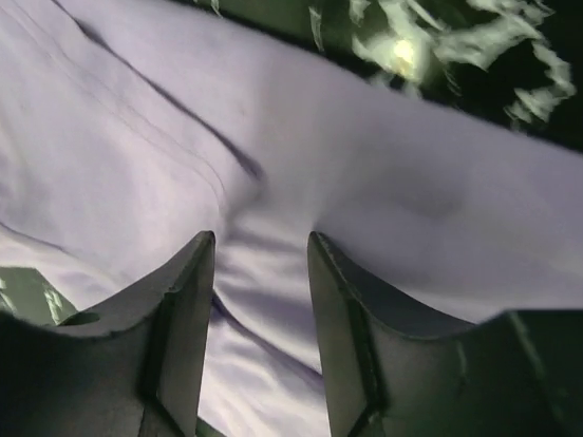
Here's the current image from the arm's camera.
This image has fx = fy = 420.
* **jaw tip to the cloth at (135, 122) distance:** 7.7 cm
